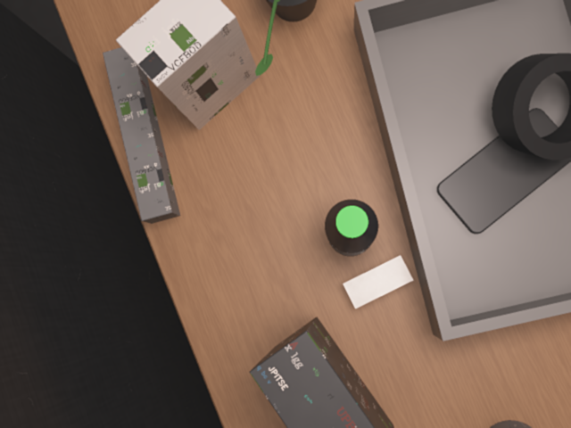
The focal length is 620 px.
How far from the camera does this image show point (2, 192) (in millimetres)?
716

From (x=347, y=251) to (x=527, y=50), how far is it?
0.342 meters

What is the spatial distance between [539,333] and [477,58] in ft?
1.081

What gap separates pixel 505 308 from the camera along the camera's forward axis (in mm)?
706

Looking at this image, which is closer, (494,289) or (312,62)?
(494,289)

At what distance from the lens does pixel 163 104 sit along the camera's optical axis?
78.0cm

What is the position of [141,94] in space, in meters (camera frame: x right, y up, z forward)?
(-0.172, 0.143, 0.742)

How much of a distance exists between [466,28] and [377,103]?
0.156 m

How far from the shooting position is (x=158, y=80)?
597mm

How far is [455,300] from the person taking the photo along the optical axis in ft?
2.359

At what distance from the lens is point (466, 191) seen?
2.370 feet

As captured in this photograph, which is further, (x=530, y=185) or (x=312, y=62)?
(x=312, y=62)

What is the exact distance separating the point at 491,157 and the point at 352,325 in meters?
0.253

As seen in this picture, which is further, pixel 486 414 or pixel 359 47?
pixel 359 47

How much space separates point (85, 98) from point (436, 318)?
0.849 m

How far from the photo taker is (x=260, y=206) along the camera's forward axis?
0.755m

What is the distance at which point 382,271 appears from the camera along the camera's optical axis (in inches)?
28.15

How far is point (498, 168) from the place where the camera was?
0.722m

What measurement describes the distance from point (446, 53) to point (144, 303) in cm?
61.8

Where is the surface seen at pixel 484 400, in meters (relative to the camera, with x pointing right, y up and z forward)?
(0.225, -0.212, 0.707)

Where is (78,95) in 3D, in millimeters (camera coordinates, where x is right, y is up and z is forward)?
(-390, 222, 1170)
